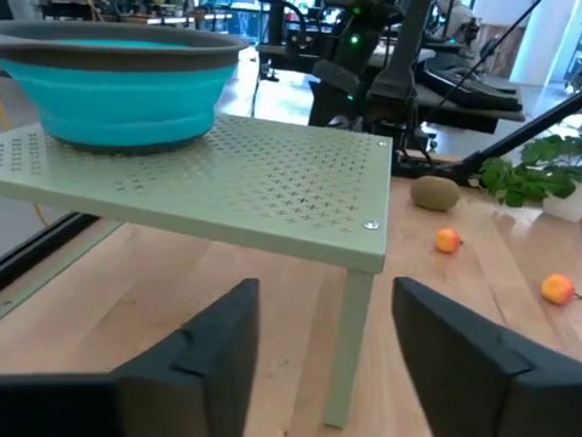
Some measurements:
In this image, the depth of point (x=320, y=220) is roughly 0.23m.
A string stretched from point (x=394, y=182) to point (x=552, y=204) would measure 0.25m.
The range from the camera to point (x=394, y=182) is 0.71m.
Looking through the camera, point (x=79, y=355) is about 0.32m away.
